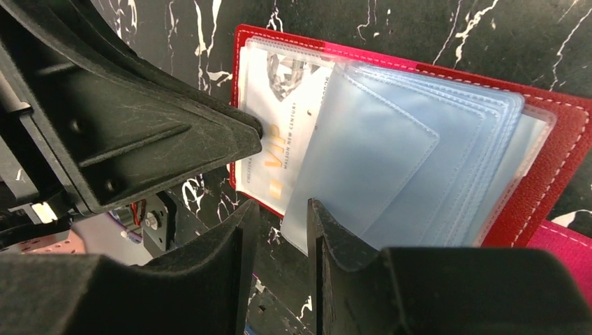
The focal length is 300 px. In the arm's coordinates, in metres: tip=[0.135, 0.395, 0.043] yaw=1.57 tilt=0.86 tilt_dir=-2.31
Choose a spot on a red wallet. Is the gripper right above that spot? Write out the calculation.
Red wallet: at (539, 188)
Going straight down, the gripper lands at: (301, 195)
Gap right in the picture ≈ 0.095 m
Gap up in the picture ≈ 0.027 m
Picture right, in the arm's axes = (cos(yaw), sin(yaw)) = (cos(1.57), sin(1.57)) = (0.001, 1.000)
Picture up, in the arm's axes = (-sin(yaw), cos(yaw)) = (-1.000, 0.001)
Move = gap right × picture right + gap up × picture up = 0.095 × (0.001, 1.000) + 0.027 × (-1.000, 0.001) = (-0.027, 0.095) m
New position = tip + move = (0.135, 0.395) + (-0.027, 0.095) = (0.108, 0.490) m
Distance to move = √((-0.027)² + 0.095²) = 0.099 m
Lined up (within 0.02 m)? 0.099 ≥ 0.02, so no
